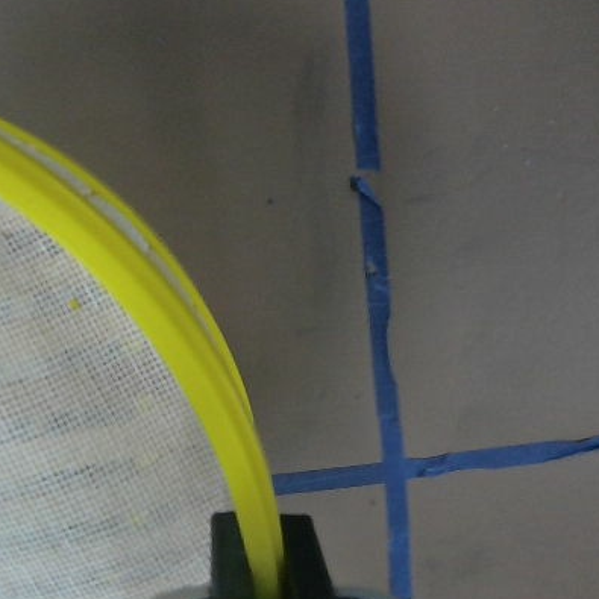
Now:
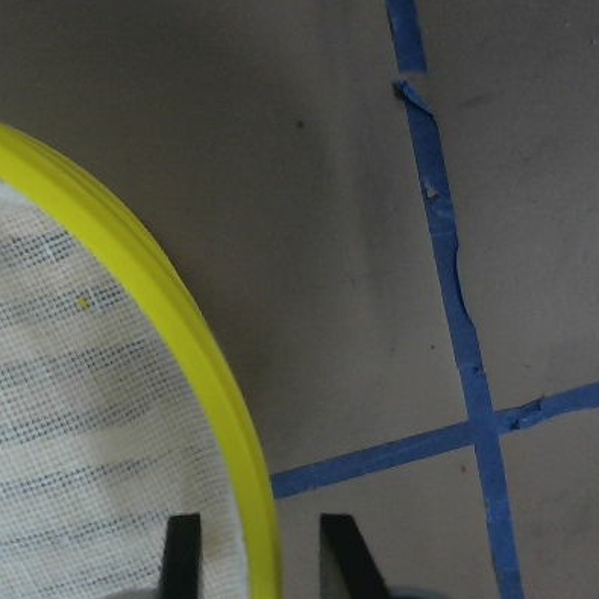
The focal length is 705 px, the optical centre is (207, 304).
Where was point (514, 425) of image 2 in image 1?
[421, 473]
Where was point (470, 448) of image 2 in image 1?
[381, 486]
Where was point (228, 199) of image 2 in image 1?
[202, 252]
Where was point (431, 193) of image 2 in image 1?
[371, 270]
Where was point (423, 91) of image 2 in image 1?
[375, 186]
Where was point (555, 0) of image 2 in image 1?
[497, 125]
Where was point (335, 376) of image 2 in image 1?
[273, 409]
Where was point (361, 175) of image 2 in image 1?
[314, 247]
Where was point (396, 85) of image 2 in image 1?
[352, 179]
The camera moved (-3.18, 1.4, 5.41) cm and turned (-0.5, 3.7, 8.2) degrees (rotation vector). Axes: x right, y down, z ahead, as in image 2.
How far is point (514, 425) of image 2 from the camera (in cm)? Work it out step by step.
Same point in image 1: (421, 473)
Lens distortion: small
Corrected for the turn = (421, 473) rotated by (0.5, -3.7, -8.2) degrees = (393, 435)
Parallax in x = 393 - 514 = -121 px
Pixels from centre = 393 - 207 = 186 px
Depth = (focal length · move right - pixels from centre · move ahead) / parallax = (705 · (-3.18) - 186 · 5.41) / (-121) = (-2241.9 - 1006.26) / (-121) = -3248.16 / (-121) = 26.8 cm
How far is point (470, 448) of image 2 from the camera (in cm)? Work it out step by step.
Same point in image 1: (381, 486)
Lens distortion: small
Corrected for the turn = (381, 486) rotated by (0.5, -3.7, -8.2) degrees = (356, 454)
Parallax in x = 356 - 470 = -114 px
Pixels from centre = 356 - 207 = 149 px
Depth = (focal length · move right - pixels from centre · move ahead) / parallax = (705 · (-3.18) - 149 · 5.41) / (-114) = (-2241.9 - 806.09) / (-114) = -3047.99 / (-114) = 26.7 cm
